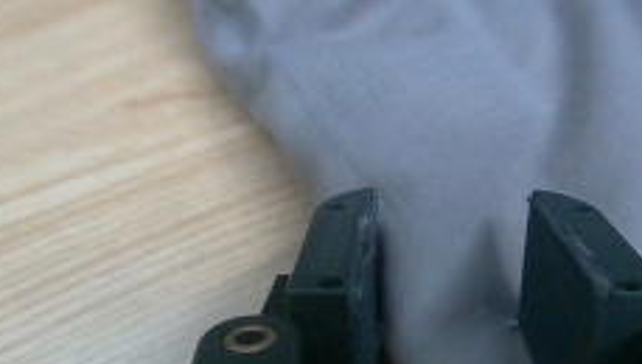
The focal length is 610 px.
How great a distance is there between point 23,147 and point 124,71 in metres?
0.03

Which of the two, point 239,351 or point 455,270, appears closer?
point 239,351

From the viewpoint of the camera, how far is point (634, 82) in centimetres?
12.9

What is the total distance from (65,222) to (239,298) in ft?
0.14

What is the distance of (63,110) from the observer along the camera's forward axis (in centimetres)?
15.8

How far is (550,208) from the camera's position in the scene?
0.09 metres

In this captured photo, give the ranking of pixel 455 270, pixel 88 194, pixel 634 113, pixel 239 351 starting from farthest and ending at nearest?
pixel 88 194
pixel 634 113
pixel 455 270
pixel 239 351

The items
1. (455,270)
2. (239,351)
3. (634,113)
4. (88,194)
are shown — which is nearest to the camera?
(239,351)

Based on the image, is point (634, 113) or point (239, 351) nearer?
point (239, 351)

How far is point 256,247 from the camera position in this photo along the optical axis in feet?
0.44

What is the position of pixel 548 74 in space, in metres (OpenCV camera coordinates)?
(0.052, -0.025, 0.135)

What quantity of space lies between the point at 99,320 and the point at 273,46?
69 mm

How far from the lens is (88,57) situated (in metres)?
0.17

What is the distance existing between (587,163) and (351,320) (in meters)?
0.07

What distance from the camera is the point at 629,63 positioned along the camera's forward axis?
0.438ft

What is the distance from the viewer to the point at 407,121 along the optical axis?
0.12 metres

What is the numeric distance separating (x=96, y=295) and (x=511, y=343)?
0.278ft

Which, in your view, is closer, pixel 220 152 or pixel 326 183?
pixel 326 183

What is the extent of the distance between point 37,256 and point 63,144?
0.097ft

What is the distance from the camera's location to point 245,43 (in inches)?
5.60

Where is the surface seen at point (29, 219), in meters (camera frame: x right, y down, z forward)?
(-0.063, 0.009, 0.141)

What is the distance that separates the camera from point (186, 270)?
5.20 inches

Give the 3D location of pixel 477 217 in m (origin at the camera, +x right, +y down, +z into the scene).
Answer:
(0.029, 0.006, 0.108)
